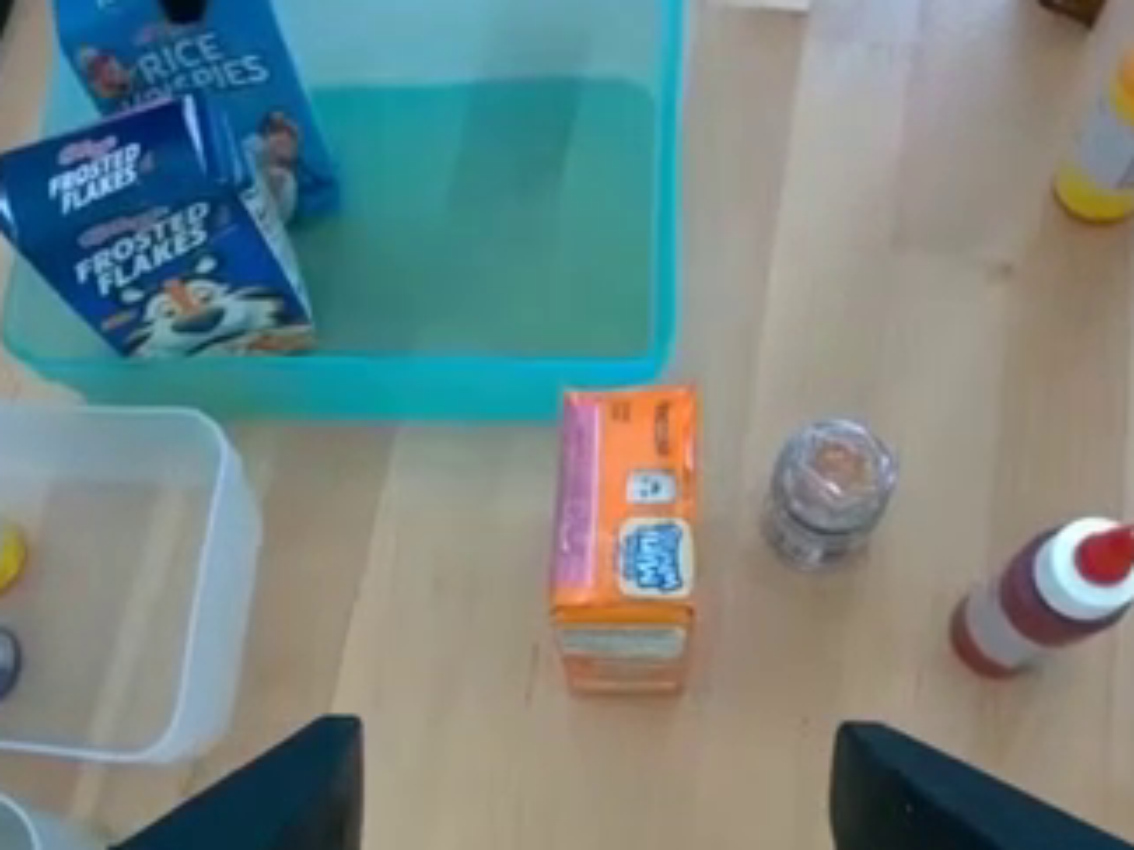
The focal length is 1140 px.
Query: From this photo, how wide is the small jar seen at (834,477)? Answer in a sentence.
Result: The small jar seen at (834,477) has a width of 37mm.
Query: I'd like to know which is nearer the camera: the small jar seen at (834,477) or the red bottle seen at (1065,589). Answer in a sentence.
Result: Looking at the small jar seen at (834,477) and the red bottle seen at (1065,589), what sits nearer the lens is the red bottle.
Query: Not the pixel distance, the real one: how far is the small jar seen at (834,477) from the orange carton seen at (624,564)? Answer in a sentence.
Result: The orange carton seen at (624,564) lies at a distance from the small jar seen at (834,477) of about 109mm.
